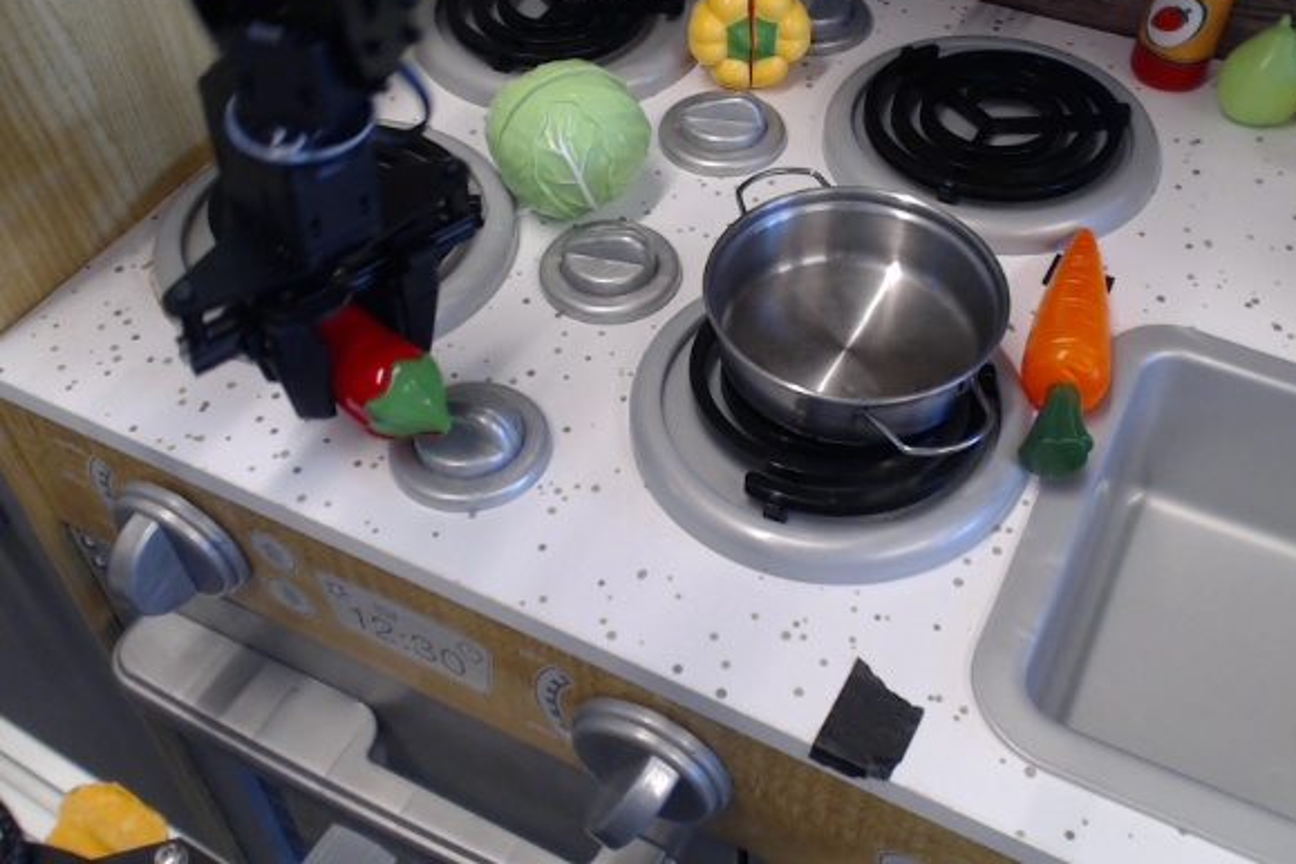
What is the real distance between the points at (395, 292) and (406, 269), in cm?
1.9
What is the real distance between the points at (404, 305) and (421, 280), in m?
0.01
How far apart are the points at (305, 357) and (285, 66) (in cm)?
10.1
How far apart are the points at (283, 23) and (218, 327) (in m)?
0.10
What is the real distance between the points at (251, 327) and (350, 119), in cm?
7.6
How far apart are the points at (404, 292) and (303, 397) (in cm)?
4.5
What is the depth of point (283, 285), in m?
0.41
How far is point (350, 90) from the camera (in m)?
0.37
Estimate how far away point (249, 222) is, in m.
0.41
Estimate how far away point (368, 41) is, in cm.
35.5
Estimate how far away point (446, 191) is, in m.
0.44
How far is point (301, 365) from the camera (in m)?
0.42
